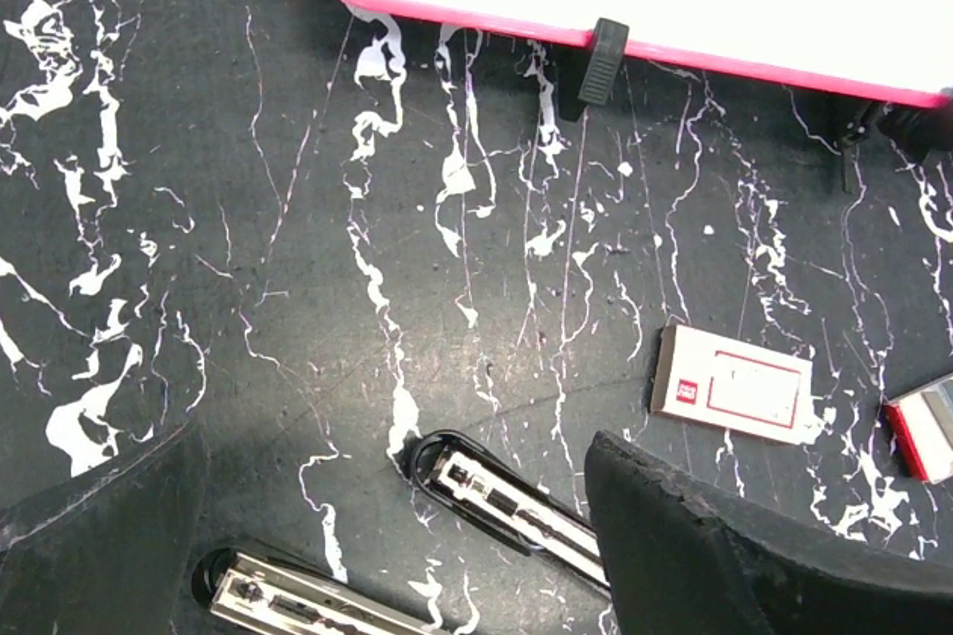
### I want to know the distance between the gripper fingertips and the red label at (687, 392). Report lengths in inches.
That's about 7.2 inches.

